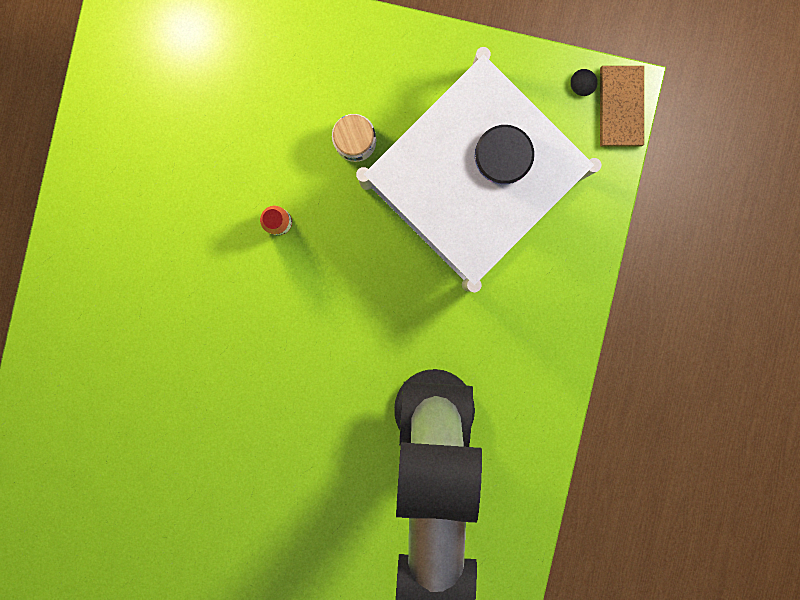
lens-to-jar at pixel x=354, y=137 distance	2.66 meters
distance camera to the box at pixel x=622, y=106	2.75 meters
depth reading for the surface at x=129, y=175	2.78 meters
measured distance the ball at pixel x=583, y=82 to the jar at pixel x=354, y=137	0.38 meters
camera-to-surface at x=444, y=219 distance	2.55 meters
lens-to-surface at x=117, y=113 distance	2.78 meters
